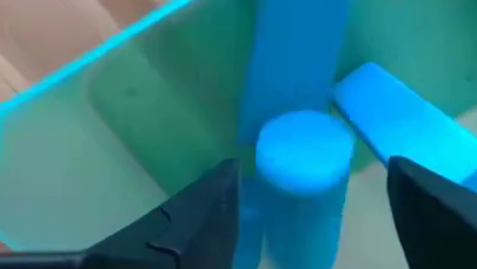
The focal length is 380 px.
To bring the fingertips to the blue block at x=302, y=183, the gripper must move 0.4 centimeters to the left, 0.5 centimeters down and 0.2 centimeters forward.
